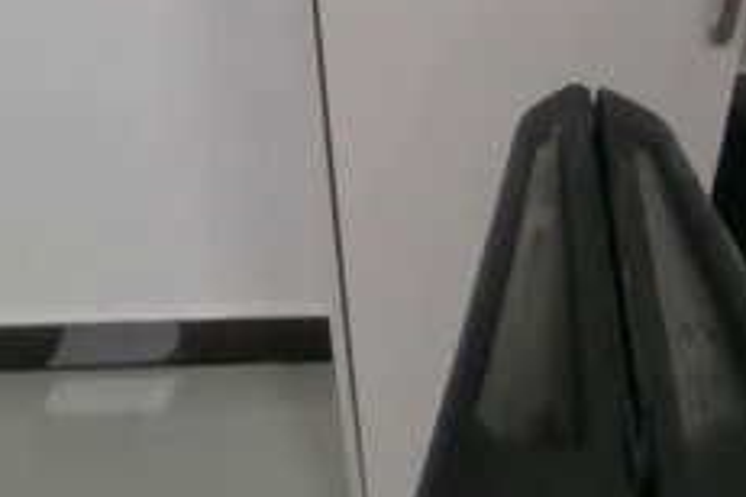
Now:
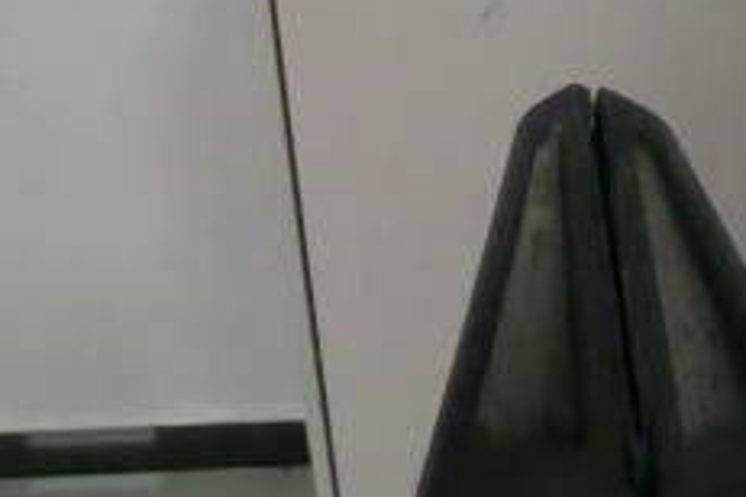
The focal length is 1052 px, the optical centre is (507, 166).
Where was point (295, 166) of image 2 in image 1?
[318, 4]
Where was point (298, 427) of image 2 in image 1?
[321, 323]
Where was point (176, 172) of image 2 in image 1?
[205, 72]
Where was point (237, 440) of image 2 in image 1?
[261, 335]
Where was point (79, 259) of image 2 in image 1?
[117, 156]
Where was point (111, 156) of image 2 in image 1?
[148, 56]
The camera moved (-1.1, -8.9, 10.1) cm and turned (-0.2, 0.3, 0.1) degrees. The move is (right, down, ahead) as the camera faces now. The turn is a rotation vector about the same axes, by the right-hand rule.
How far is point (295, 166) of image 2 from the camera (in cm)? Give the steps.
Match in image 1: (318, 4)
Lens distortion: small
Corrected for the turn = (318, 4) rotated by (0.2, -0.3, -0.1) degrees = (312, 0)
Disparity in y = 0 - 166 = -166 px
Pixels from centre = 0 - 166 = -166 px
Depth = (focal length * move down - pixels from centre * move ahead) / disparity = (1052 * (-8.9) - (-166) * 10.1) / (-166) = (-9362.8 - (-1676.6)) / (-166) = -7686.2 / (-166) = 46.3 cm
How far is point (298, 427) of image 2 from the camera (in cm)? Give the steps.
Match in image 1: (321, 323)
Lens distortion: small
Corrected for the turn = (321, 323) rotated by (0.2, -0.3, -0.1) degrees = (316, 320)
Disparity in y = 320 - 427 = -107 px
Pixels from centre = 320 - 166 = 154 px
Depth = (focal length * move down - pixels from centre * move ahead) / disparity = (1052 * (-8.9) - 154 * 10.1) / (-107) = (-9362.8 - 1555.4) / (-107) = -10918.2 / (-107) = 102.0 cm
